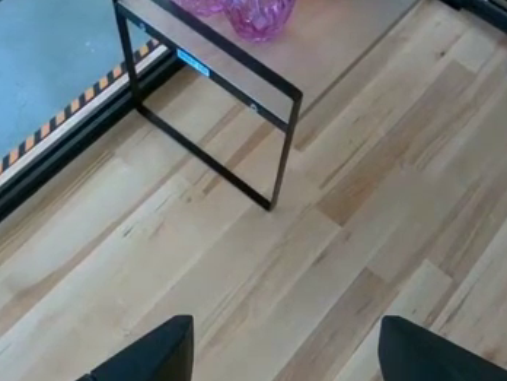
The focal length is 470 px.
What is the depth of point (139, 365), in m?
0.078
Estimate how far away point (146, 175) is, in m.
0.521
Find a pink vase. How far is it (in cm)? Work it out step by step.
Position in the image: (255, 25)
Edges: (228, 15), (289, 15)
Apparent size = 289 − 228 = 61 px
Physical size ≈ 5.1 cm
Distance from the camera = focal length × physical size / apparent size = 470 × 5.1 / 61 = 39.3 cm
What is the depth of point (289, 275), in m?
0.488
